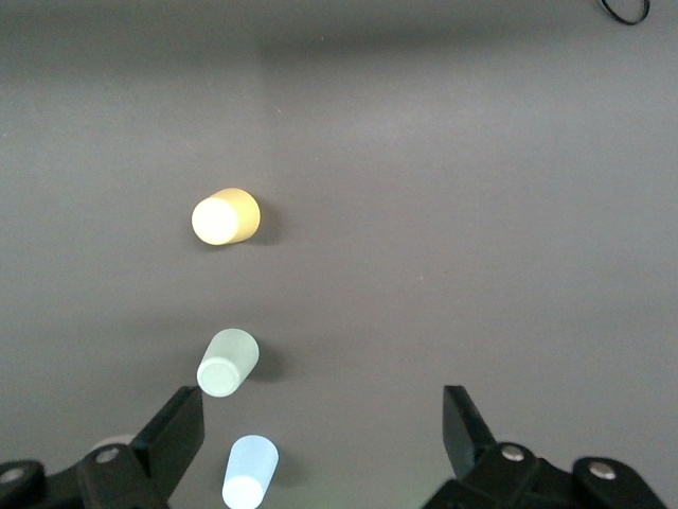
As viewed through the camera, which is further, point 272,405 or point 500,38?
point 272,405

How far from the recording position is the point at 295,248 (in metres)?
0.590

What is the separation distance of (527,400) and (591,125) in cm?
42.0

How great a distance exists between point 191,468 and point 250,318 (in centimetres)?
27.2

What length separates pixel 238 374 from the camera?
53.3 centimetres

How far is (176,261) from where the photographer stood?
23.20 inches

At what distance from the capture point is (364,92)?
55.1 centimetres

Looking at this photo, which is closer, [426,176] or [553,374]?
[426,176]

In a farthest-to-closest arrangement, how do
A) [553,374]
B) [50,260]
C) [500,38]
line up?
[553,374] → [50,260] → [500,38]

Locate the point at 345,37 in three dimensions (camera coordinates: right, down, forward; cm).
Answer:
(0.5, -28.8, 53.8)

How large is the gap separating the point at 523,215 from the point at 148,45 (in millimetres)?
563

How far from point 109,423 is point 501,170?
703 millimetres

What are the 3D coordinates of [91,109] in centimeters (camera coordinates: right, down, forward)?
(-33.7, -19.7, 54.7)

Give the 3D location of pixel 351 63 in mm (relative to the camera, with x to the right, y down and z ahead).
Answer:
(12, -257, 544)

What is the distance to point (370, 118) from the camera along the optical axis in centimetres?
55.8

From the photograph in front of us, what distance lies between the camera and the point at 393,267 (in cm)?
59.8

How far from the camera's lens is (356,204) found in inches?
22.81

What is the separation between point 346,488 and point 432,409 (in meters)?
0.194

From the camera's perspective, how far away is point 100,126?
55.1cm

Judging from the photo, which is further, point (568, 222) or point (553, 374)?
point (553, 374)

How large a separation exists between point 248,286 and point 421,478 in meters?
0.421

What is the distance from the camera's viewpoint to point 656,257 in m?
0.604

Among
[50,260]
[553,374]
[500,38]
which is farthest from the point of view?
[553,374]
